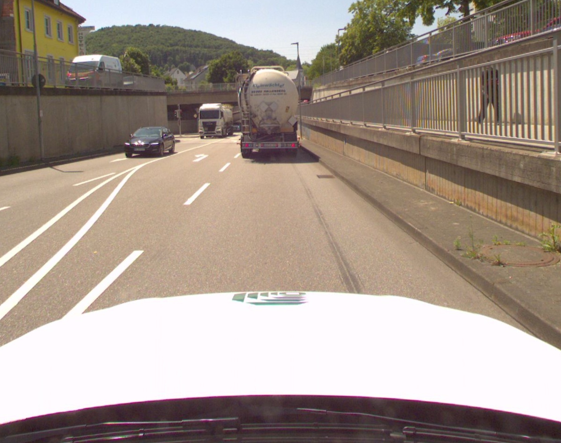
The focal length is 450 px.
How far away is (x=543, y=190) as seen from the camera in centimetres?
511

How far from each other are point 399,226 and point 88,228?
14.9 feet

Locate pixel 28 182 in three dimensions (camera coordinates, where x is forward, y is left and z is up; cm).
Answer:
(1237, 700, 105)

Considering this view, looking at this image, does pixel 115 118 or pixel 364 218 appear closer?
pixel 364 218

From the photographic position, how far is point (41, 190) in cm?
1085

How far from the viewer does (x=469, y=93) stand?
6.72 m

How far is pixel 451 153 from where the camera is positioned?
7.16 m

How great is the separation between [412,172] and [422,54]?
1130 centimetres

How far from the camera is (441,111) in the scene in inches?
311

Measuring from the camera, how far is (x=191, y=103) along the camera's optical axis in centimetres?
7069

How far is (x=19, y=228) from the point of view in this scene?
6.83m

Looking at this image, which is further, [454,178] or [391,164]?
[391,164]

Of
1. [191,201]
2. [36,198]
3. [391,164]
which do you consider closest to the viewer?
[191,201]

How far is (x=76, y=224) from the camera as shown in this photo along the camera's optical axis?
7.06 metres

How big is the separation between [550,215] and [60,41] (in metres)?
41.3

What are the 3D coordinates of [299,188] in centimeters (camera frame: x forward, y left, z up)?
(1069, -44, 78)

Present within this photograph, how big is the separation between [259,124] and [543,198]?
13.6 metres

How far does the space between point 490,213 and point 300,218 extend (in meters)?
2.72

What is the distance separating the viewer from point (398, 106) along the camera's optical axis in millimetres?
10435

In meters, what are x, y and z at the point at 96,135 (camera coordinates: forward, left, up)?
(24.35, 10.20, 4.63)

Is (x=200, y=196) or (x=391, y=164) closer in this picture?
(x=200, y=196)

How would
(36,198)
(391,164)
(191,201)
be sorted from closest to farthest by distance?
(191,201)
(36,198)
(391,164)

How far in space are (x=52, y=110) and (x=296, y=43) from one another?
22.9m
